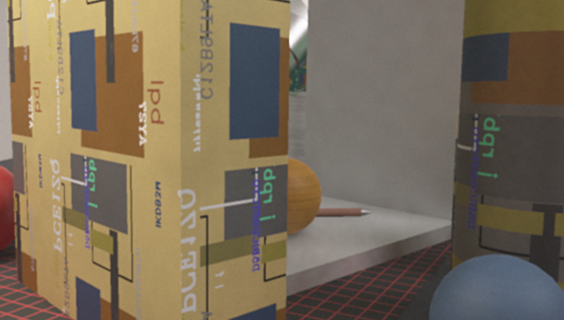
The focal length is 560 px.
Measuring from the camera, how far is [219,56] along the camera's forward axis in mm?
222

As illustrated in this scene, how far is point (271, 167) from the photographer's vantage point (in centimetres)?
24.8

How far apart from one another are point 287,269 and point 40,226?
0.482 feet

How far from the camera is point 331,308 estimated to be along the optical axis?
1.044 feet

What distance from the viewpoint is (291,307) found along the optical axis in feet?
1.047

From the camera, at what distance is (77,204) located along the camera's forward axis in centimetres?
28.5

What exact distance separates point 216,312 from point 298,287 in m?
0.116

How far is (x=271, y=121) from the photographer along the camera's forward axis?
245 mm

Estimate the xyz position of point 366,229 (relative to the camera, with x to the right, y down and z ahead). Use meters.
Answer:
(0.068, 0.056, 0.449)

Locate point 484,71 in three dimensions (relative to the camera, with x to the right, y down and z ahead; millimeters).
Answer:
(94, -41, 256)

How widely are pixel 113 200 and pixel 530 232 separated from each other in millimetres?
188

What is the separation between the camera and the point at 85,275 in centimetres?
28.4

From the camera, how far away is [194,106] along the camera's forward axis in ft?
0.710

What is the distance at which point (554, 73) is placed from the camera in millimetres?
237

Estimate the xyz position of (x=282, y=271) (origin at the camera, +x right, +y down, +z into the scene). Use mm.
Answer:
(0, 51, 259)
